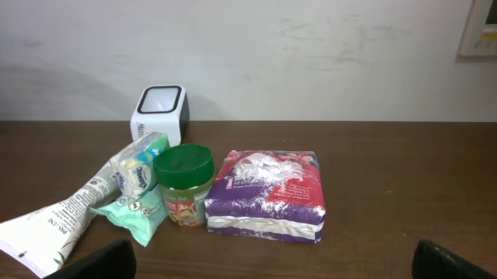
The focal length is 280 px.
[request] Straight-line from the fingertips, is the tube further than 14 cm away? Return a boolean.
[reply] True
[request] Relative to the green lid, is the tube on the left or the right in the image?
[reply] Left
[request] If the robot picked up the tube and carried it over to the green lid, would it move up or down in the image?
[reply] Up
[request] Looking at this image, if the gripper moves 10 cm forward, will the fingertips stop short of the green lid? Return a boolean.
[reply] True
